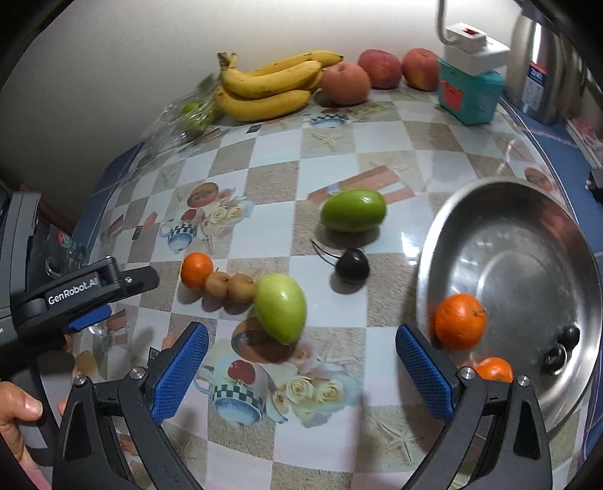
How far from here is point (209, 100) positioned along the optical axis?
0.310 meters

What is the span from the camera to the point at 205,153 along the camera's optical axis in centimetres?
31.7

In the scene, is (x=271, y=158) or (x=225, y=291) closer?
(x=225, y=291)

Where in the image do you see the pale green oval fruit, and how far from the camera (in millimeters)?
(280, 308), 155 millimeters

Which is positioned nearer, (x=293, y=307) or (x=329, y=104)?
(x=293, y=307)

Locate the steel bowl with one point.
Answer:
(528, 241)

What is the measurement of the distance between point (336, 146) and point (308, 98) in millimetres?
113

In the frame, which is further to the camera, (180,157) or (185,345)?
(180,157)

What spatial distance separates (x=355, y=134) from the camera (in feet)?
0.810

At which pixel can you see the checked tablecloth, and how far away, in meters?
(328, 434), 0.139 meters

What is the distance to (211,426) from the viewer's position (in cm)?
16.0

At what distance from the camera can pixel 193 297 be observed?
21.9 cm

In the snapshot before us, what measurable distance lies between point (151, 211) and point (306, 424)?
0.350m

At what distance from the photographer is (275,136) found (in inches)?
11.14

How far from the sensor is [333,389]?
153mm

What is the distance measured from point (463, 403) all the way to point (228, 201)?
274mm

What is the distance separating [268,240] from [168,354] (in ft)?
0.510

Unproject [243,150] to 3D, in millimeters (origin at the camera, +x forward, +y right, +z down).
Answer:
(289, -78, -150)

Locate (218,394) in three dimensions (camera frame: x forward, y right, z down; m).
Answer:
(0.171, -0.073, 0.120)

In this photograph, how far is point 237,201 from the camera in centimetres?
25.3
